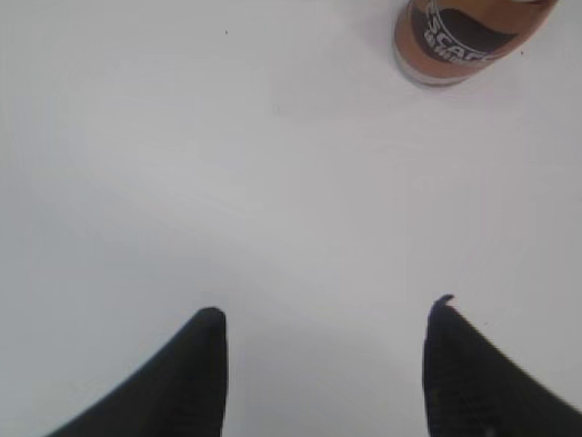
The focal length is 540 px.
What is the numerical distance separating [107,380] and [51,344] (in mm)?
34

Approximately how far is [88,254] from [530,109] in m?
0.28

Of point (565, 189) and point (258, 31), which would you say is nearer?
point (258, 31)

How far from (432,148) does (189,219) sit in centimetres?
15.0

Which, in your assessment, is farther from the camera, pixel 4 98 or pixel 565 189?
pixel 565 189

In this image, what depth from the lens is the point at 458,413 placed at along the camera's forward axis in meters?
0.10

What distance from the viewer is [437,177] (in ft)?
1.07

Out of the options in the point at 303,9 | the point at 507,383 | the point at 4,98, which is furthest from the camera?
the point at 303,9

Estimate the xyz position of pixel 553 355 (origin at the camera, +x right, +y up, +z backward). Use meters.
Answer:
(0.161, -0.084, -0.334)

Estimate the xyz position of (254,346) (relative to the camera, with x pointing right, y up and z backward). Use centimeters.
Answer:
(-2.0, -7.1, -30.8)

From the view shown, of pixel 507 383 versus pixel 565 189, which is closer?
pixel 507 383

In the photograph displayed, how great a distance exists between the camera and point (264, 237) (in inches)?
12.25

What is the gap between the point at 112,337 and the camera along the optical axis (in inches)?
11.73

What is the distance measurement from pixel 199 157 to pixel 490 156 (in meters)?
0.18

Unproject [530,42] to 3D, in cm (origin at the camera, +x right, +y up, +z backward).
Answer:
(15.2, 11.1, -33.9)

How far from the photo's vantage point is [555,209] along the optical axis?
33.8cm

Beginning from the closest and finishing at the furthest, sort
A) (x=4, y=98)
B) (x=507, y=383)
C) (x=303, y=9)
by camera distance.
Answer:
1. (x=507, y=383)
2. (x=4, y=98)
3. (x=303, y=9)

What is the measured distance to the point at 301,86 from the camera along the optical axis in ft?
1.04

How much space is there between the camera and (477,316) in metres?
0.33

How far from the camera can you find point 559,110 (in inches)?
13.39

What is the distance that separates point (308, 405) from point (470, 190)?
159mm

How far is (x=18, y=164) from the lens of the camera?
0.965 ft

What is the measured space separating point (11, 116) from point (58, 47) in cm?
4.4
